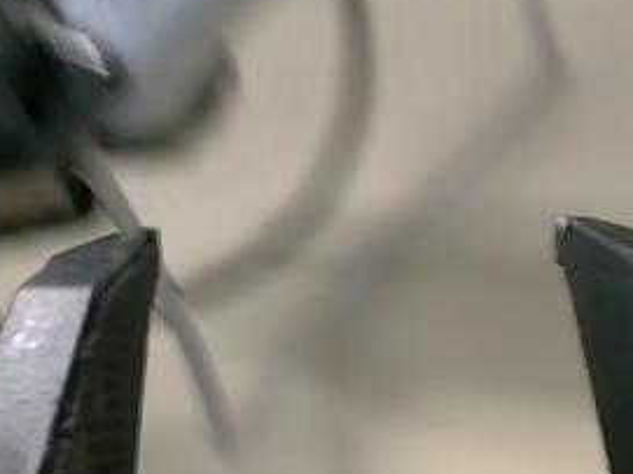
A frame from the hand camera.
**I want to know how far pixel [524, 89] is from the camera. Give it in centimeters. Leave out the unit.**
32.8

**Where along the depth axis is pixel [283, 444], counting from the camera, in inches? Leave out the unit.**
12.4

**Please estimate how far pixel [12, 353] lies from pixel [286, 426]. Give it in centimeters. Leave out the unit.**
25.6

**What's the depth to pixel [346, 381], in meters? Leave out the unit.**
0.312

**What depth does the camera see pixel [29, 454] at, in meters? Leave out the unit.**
0.063

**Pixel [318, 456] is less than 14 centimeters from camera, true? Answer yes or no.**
no

